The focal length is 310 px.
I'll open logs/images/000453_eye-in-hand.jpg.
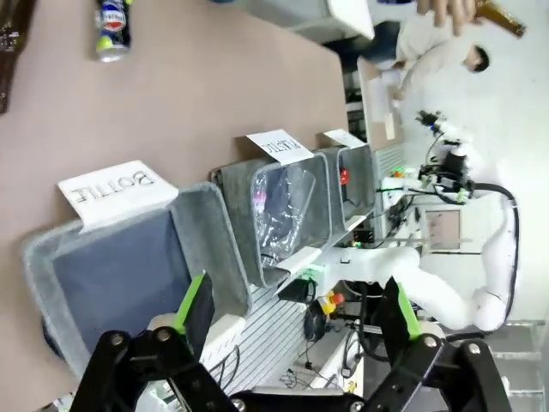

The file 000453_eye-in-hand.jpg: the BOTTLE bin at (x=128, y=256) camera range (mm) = 409
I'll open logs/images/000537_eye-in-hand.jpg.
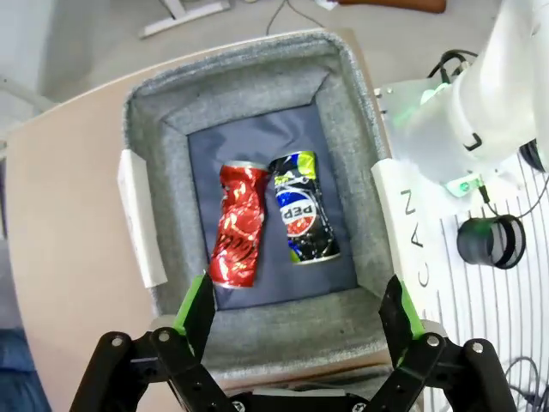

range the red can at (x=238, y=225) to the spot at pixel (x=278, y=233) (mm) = 47
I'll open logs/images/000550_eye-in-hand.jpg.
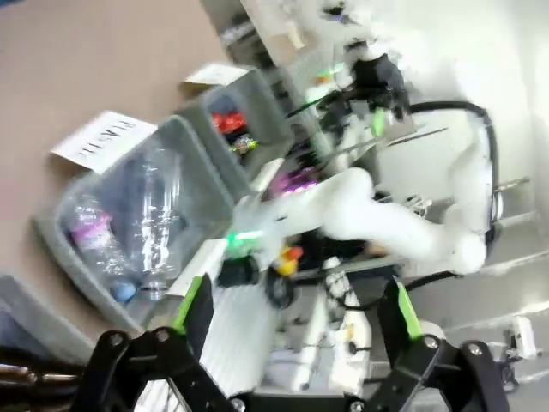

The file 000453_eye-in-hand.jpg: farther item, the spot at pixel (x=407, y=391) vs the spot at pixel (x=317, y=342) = spot at pixel (x=317, y=342)
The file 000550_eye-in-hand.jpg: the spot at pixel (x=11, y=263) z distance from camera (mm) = 290
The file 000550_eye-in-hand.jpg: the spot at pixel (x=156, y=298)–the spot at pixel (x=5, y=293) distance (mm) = 230
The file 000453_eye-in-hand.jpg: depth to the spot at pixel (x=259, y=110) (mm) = 670
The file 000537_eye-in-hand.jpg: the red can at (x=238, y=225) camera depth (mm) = 327
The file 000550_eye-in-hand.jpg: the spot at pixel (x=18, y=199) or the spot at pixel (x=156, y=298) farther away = spot at pixel (x=156, y=298)
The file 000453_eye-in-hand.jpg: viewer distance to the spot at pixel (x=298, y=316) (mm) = 1052
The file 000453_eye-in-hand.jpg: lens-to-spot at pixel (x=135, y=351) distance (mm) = 92
